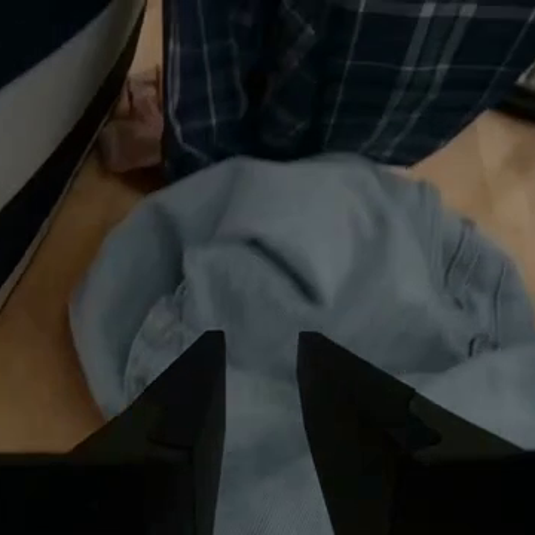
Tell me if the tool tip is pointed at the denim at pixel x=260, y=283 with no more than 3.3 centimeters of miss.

Yes

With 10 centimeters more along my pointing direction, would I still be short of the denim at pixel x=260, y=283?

No

